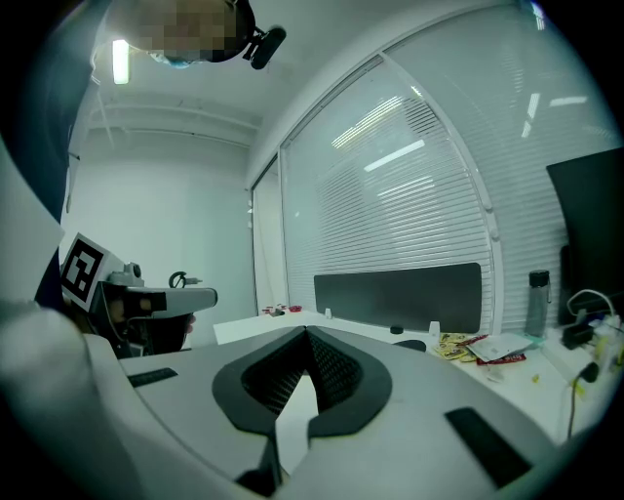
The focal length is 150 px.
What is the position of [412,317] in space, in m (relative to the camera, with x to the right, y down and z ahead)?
(0.411, 0.255, 0.474)

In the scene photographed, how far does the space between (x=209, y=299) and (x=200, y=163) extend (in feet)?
8.724

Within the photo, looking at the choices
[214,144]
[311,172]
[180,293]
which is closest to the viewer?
[180,293]

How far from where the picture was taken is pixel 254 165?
1.987 metres

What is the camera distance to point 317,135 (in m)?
0.984

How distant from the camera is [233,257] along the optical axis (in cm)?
193.4

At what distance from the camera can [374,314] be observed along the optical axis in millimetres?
605

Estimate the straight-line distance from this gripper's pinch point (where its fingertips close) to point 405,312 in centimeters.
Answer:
59.0

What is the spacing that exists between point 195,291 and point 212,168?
2.604 meters

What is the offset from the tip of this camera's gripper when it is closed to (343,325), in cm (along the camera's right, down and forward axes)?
(18.8, 31.5, 57.8)

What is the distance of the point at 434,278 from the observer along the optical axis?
0.423 m

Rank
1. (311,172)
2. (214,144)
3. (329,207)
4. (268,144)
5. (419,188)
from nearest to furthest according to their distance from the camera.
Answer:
(419,188), (329,207), (311,172), (268,144), (214,144)

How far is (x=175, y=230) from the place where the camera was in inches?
58.92

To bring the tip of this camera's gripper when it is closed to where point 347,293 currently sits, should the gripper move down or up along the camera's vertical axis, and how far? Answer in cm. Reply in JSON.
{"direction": "down", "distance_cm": 15.6}

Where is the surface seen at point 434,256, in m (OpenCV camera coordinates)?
(0.483, 0.013, 0.458)

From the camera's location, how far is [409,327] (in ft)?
1.583

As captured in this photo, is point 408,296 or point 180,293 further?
point 408,296

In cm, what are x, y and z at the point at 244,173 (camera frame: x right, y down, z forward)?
(-108.8, -135.9, 220.9)

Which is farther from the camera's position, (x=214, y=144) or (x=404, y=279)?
(x=214, y=144)

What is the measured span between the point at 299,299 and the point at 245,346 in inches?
42.80

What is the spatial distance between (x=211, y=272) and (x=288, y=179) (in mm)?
1510

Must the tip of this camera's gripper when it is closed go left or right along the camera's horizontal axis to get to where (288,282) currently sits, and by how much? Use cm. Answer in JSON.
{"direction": "left", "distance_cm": 16.5}

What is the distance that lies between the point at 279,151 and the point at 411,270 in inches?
64.96

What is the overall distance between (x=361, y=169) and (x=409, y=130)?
318 millimetres

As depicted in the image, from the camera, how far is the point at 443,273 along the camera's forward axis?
0.399 metres

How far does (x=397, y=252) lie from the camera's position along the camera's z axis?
1.894 ft

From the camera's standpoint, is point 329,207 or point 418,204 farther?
point 329,207
